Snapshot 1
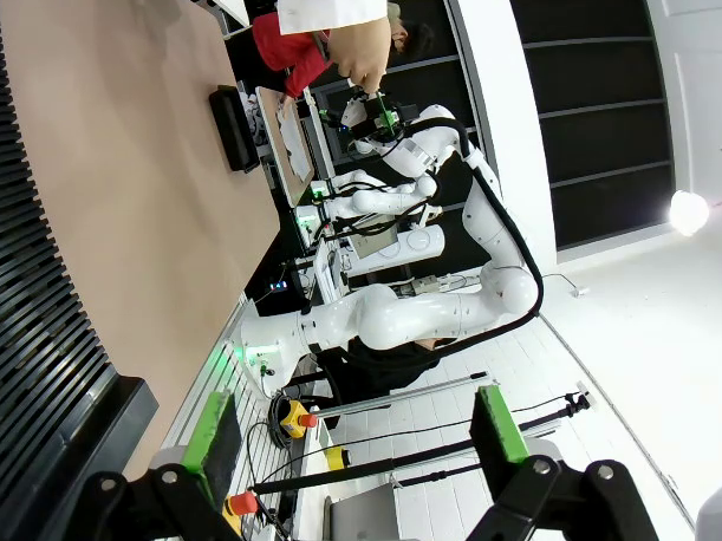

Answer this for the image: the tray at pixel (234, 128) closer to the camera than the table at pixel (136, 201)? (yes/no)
no
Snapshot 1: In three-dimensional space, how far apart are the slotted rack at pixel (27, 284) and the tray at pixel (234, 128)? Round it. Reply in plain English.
In the real scene, the slotted rack at pixel (27, 284) and the tray at pixel (234, 128) are separated by 2 feet, point to point.
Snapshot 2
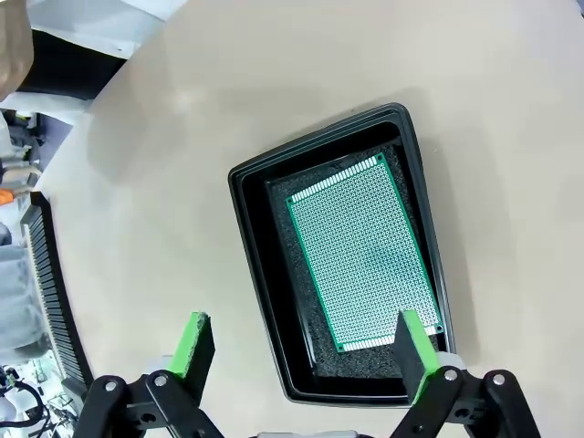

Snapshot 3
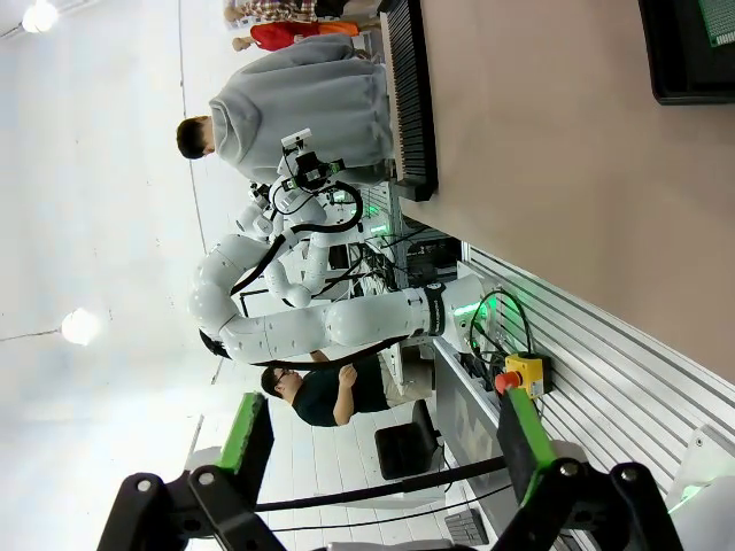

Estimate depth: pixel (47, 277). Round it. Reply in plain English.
The camera is separated from pixel (47, 277) by 15 feet.
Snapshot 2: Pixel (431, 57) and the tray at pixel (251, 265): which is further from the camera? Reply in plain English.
Of pixel (431, 57) and the tray at pixel (251, 265), the one farther from the camera is the tray at pixel (251, 265).
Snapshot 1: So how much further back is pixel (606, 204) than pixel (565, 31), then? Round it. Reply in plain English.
Pixel (606, 204) is more remote from the camera than pixel (565, 31) by 3 feet.
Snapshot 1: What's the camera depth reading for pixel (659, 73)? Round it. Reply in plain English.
Pixel (659, 73) sits 14 feet from the camera.
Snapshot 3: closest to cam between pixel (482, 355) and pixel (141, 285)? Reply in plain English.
Between pixel (482, 355) and pixel (141, 285), the one closer to the camera is pixel (482, 355).
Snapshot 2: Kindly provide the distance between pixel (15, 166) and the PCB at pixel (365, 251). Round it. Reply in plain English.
Measured in 3D, the distance from pixel (15, 166) to the PCB at pixel (365, 251) is 15 feet.
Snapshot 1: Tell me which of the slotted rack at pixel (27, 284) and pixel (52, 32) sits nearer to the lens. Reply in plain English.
For the slotted rack at pixel (27, 284) versus pixel (52, 32), closer to the camera is the slotted rack at pixel (27, 284).
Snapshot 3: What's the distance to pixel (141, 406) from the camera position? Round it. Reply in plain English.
The distance between the lens and pixel (141, 406) is 14 feet.
